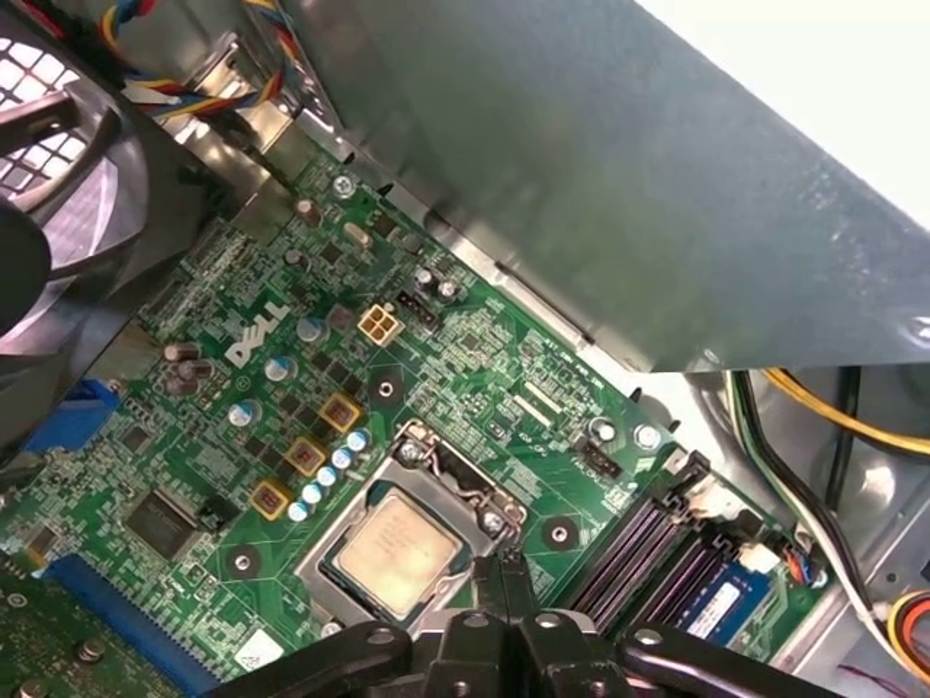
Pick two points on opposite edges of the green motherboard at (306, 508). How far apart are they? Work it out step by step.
True size ≈ 16.0 cm
Edges: (188, 652), (492, 286)
Size in pixels = √((492 - 188)² + (652 - 286)²) = 476 px
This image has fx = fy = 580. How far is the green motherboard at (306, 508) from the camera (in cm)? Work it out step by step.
Distance = focal length · true size / size in pixels = 580 · 16.0 / 476 = 19.5 cm
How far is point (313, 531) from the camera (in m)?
0.190
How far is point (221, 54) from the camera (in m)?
0.158
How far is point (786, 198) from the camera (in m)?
0.063
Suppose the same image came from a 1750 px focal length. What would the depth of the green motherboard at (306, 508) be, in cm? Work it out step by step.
Distance = focal length · true size / size in pixels = 1750 · 16.0 / 476 = 58.8 cm
